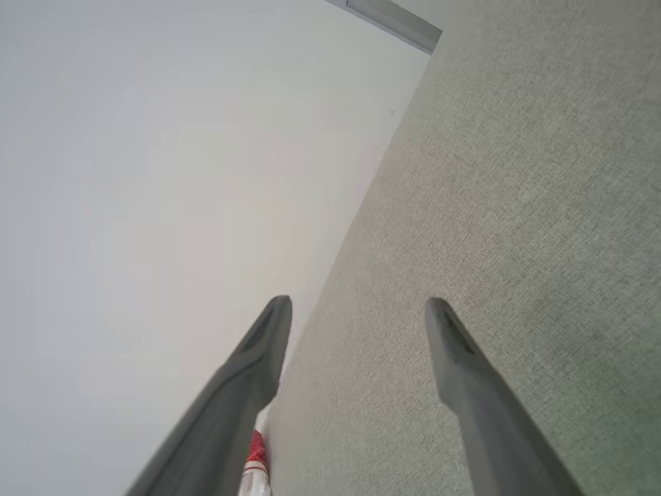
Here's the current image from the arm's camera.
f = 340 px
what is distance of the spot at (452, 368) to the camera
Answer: Along the camera's viewing axis, the spot at (452, 368) is 78 millimetres out.
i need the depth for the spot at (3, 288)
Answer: The distance between the lens and the spot at (3, 288) is 667 millimetres.
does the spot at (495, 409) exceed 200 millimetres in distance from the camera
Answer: nope
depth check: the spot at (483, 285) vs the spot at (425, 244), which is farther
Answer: Of the spot at (483, 285) and the spot at (425, 244), the one with the larger depth is the spot at (425, 244).
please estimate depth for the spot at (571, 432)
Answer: The distance from the camera to the spot at (571, 432) is 122 millimetres.
